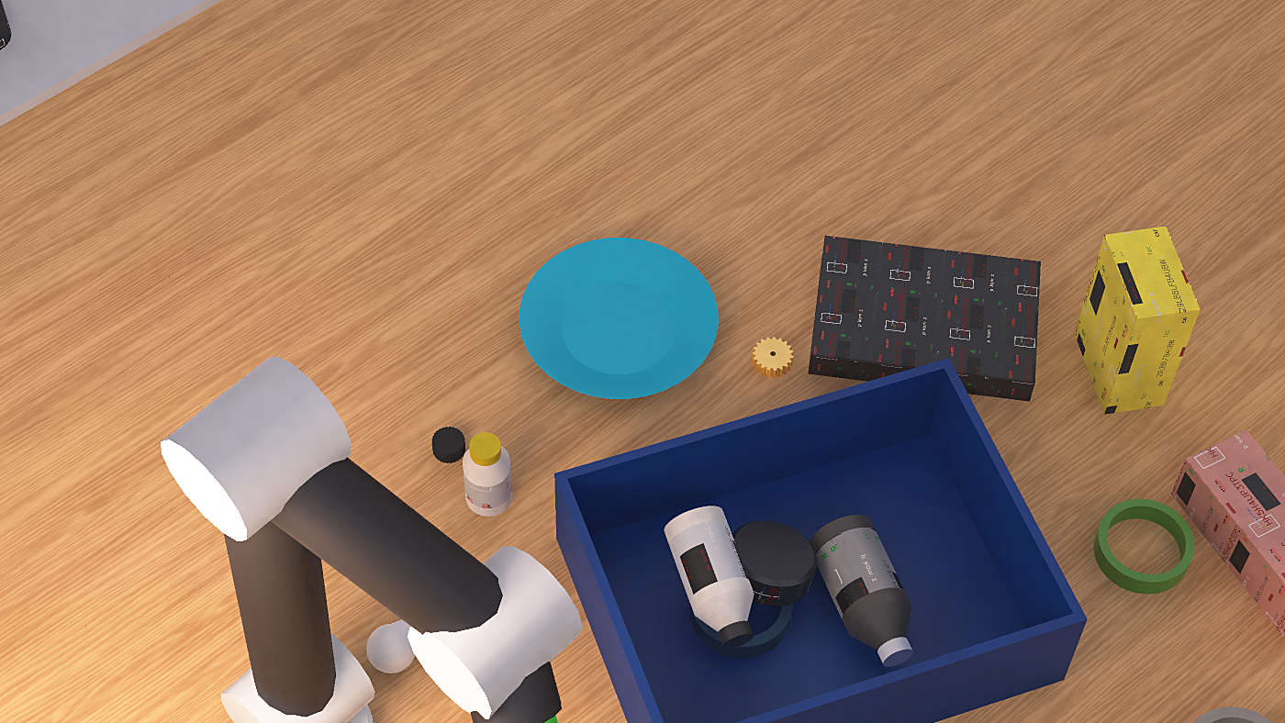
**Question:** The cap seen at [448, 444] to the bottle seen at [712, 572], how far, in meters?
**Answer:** 0.33 meters

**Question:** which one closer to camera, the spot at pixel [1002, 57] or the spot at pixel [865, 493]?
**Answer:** the spot at pixel [865, 493]

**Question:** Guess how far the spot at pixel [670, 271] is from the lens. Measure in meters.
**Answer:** 2.31 meters

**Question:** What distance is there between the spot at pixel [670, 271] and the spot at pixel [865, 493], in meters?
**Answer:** 0.32 meters

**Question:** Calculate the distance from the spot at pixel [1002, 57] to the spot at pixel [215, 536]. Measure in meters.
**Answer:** 1.04 meters

